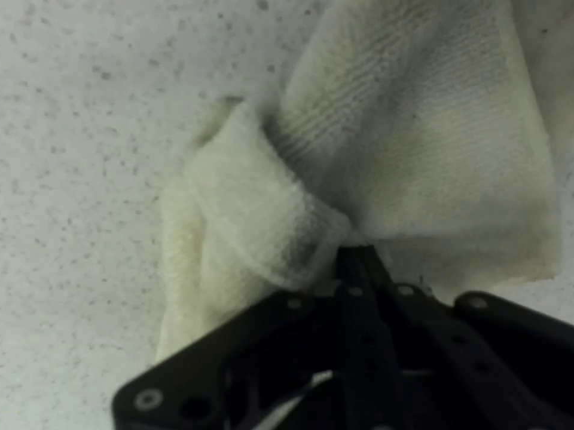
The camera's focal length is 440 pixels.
What's the range from the camera to the spot at column 387, row 117? Give it in centimetres. Reply in plain English.
The camera is separated from the spot at column 387, row 117 by 14.5 cm.
Verify: the spot at column 60, row 401 has smaller depth from the camera than the spot at column 304, row 406. Write 1 for yes and 0 for no.
0
Estimate how far the spot at column 58, row 285 lies from the spot at column 125, row 328 in the physical scene. Give it in centimetres. Reply in plain English.
The spot at column 125, row 328 and the spot at column 58, row 285 are 3.3 cm apart.
How far away does the spot at column 125, row 328 sit from the point where this was shot? Give it in centimetres. Reply in plain English.
From the lens, the spot at column 125, row 328 is about 17.8 cm away.
